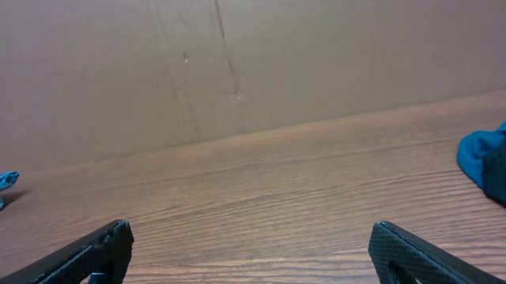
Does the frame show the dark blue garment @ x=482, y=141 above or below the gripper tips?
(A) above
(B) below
A
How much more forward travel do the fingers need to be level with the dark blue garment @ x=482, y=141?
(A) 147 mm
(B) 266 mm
B
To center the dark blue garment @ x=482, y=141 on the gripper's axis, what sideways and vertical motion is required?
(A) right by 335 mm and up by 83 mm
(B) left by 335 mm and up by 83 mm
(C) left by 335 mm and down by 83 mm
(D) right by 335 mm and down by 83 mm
D
